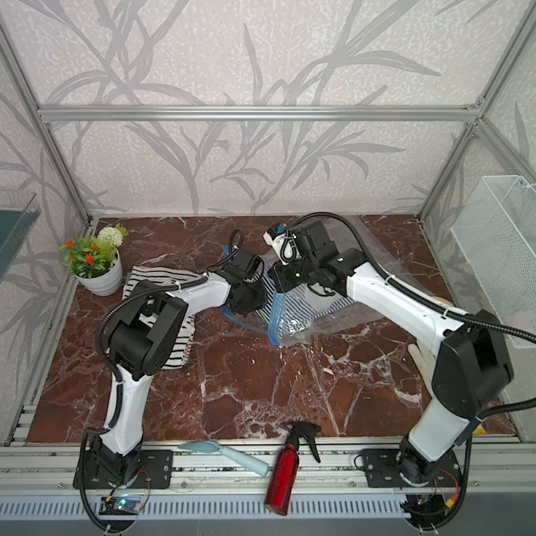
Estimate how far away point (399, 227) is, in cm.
120.9
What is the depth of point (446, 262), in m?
1.159
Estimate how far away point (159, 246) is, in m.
1.149
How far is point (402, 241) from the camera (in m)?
1.170
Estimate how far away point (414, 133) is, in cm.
103.8
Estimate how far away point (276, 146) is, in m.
1.066
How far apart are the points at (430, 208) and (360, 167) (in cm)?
30.4
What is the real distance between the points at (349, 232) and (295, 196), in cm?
54.9
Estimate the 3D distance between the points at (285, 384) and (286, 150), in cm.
66.7
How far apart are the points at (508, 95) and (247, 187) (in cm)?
73.7
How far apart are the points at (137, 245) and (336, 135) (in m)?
0.709
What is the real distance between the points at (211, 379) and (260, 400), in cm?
12.9
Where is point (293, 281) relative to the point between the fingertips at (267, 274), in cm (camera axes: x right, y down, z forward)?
4.7, 0.7, -10.6
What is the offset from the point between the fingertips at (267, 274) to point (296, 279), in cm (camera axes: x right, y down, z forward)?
5.3, 0.1, -12.3
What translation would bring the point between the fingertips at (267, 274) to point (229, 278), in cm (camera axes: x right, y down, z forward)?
-8.9, -0.1, -11.6
